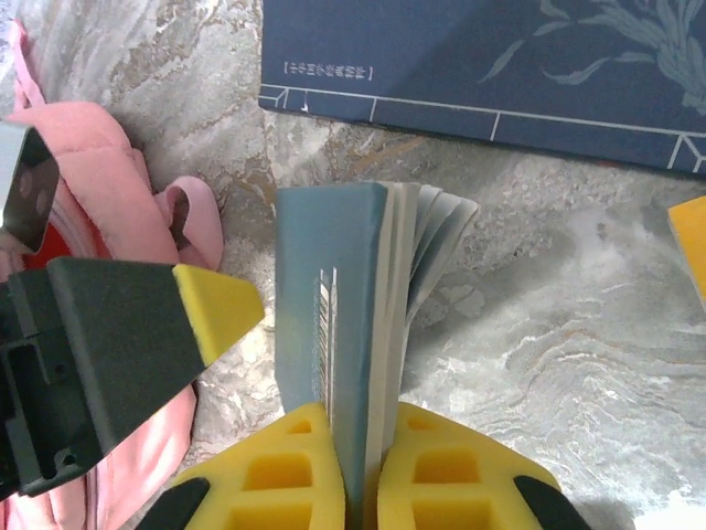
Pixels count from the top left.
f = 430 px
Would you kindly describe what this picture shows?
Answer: Yellow gripper fingers hold a blue-green book above a grey marbled surface, with a navy book at the top, a pink fabric item on the left and a black device with a yellow tip beside it.
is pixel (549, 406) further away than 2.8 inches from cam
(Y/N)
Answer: Y
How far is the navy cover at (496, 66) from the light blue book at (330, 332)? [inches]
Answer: 4.1
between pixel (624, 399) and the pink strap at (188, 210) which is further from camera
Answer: pink strap at (188, 210)
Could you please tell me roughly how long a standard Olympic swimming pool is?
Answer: A standard Olympic swimming pool is 50 metres long.
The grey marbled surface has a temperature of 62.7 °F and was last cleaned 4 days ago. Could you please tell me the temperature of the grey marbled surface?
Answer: 62.7 °F
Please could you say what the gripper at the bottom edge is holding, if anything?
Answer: A blue-green book
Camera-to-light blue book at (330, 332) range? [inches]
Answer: 3.2
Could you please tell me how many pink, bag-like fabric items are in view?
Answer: One
